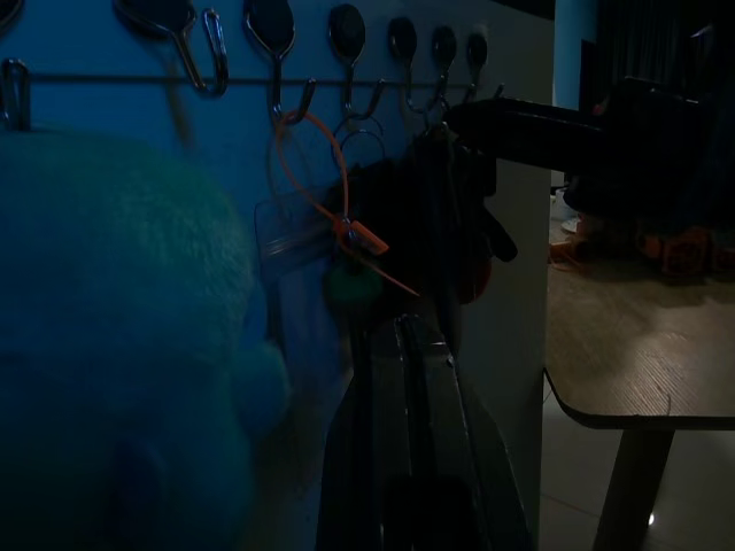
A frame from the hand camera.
**Question:** Let me know the depth of pixel <690, 242>. In millimetres, please. Return JSON.
**Answer:** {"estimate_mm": 671}

**Question:** how far pixel <690, 242> from pixel <263, 414>
In millimetres, please. Return JSON.
**Answer:** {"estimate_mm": 753}

**Question:** In this photo, does pixel <408, 126> lie less than 100 millimetres from the point the shot was taken from? Return JSON.
**Answer:** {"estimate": false}

